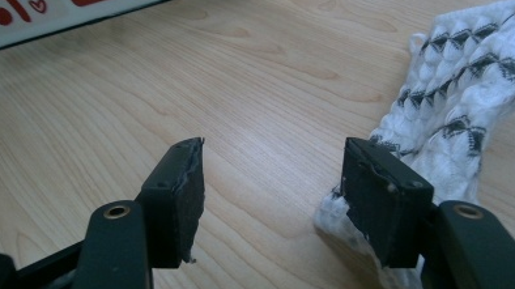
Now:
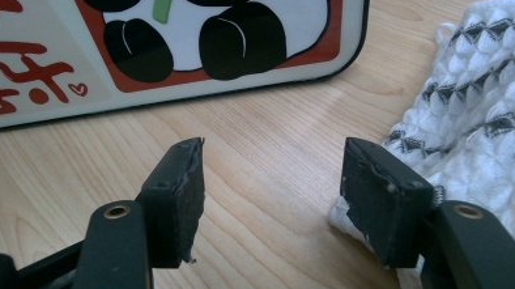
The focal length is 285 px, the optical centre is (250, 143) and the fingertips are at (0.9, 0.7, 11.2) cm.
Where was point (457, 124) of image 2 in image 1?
[427, 127]
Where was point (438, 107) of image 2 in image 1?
[411, 112]
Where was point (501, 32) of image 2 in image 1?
[462, 41]
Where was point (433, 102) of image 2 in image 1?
[406, 108]
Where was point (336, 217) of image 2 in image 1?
[322, 220]
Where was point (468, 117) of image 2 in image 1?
[435, 120]
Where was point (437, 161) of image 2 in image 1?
[409, 162]
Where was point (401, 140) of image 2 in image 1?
[379, 144]
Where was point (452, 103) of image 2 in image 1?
[423, 108]
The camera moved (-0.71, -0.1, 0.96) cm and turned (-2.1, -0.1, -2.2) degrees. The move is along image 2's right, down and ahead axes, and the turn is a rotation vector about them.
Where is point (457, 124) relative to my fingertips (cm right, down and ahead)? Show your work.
Match in image 1: (427, 127)
Lens distortion: small
Corrected for the turn = (427, 127) rotated by (2.1, 0.1, 2.2) degrees = (429, 123)
Parallax in x = 429 − 457 = -28 px
Pixels from centre = 429 − 250 = 179 px
Depth = (focal length × move right − pixels from centre × move ahead) / parallax = (285 × (-0.71) − 179 × 0.96) / (-28) = (-202.35 − 171.84) / (-28) = -374.19 / (-28) = 13.4 cm
Right of the camera ≈ 9.9 cm
Down from the camera ≈ -0.9 cm
Offset = (right, down, depth) − fingertips = (9.9, -0.9, 13.4) − (0.9, 0.7, 11.2) = (9.0, -1.6, 2.2) cm
Would closing now pinch that exact spot? no
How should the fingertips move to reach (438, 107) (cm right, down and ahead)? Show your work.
Match in image 1: (411, 112)
Lens distortion: small
Corrected for the turn = (411, 112) rotated by (2.1, 0.1, 2.2) degrees = (414, 108)
Parallax in x = 414 − 438 = -24 px
Pixels from centre = 414 − 250 = 164 px
Depth = (focal length × move right − pixels from centre × move ahead) / parallax = (285 × (-0.71) − 164 × 0.96) / (-24) = (-202.35 − 157.44) / (-24) = -359.79 / (-24) = 15.0 cm
Right of the camera = (x − centre x) × depth / focal length = (438 − 250) × 15.0 / 285 = 9.9 cm
Down from the camera = (y − centre y) × depth / focal length = (107 − 143) × 15.0 / 285 = -1.9 cm
Offset = (right, down, depth) − fingertips = (9.9, -1.9, 15.0) − (0.9, 0.7, 11.2) = (9.0, -2.6, 3.8) cm
Would closing now pinch that exact spot? no
